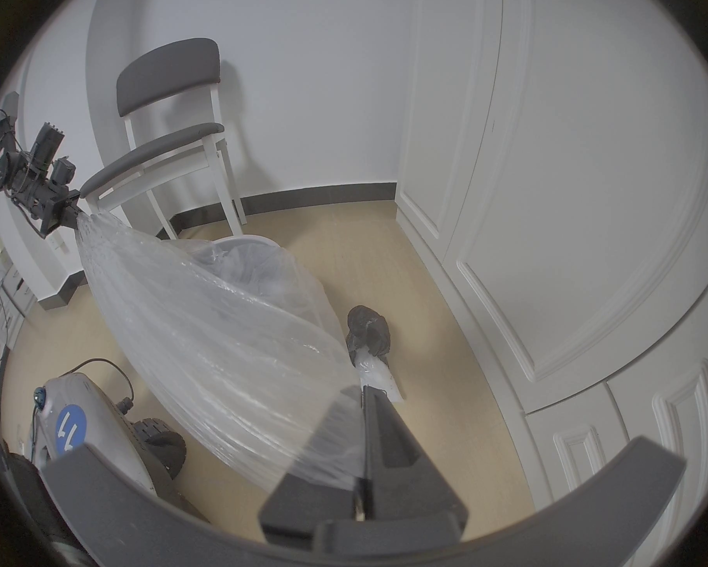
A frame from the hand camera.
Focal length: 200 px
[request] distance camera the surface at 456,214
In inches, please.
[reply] Estimated at 16.3 in.
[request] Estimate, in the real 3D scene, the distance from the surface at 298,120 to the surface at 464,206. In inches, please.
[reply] My estimate is 28.5 in.
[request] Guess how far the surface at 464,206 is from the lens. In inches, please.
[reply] Looks like 15.0 in.
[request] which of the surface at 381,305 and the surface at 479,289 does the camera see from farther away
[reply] It would be the surface at 381,305.
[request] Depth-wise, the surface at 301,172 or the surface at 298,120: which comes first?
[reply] The surface at 298,120 is the nearer one.
